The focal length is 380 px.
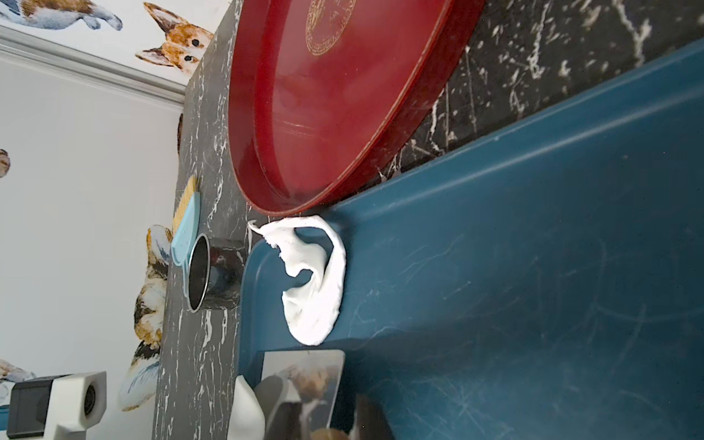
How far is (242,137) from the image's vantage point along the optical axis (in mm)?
366

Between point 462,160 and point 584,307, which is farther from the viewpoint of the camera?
point 462,160

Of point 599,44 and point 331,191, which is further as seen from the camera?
point 331,191

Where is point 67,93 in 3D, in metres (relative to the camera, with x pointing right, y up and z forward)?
(-0.527, 0.220, 0.660)

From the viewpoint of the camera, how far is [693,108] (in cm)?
10.8

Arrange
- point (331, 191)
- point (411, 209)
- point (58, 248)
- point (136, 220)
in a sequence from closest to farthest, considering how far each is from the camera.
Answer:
1. point (411, 209)
2. point (331, 191)
3. point (58, 248)
4. point (136, 220)

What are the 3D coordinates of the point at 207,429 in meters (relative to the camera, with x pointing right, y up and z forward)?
(-0.151, -0.201, 0.389)

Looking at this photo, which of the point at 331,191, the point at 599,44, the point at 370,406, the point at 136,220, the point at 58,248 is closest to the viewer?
the point at 370,406

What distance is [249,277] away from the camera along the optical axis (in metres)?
0.34

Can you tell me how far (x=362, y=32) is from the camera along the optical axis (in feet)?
0.81

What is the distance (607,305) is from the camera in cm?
11.9

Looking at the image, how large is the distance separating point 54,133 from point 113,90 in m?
0.13

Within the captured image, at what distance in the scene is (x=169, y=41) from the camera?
64.8 cm

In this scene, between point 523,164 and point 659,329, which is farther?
point 523,164

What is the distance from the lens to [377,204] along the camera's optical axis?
0.683ft

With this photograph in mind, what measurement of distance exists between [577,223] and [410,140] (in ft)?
0.31

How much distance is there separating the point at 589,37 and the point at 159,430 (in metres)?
0.64

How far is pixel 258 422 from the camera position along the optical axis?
25.9cm

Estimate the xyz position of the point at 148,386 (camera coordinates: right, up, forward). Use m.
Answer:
(-0.358, -0.270, 0.649)

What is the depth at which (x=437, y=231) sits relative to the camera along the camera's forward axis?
0.17 metres

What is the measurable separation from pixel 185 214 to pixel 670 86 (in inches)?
21.96

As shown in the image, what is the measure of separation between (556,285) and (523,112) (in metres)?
0.06

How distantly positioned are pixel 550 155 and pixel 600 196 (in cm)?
2.2
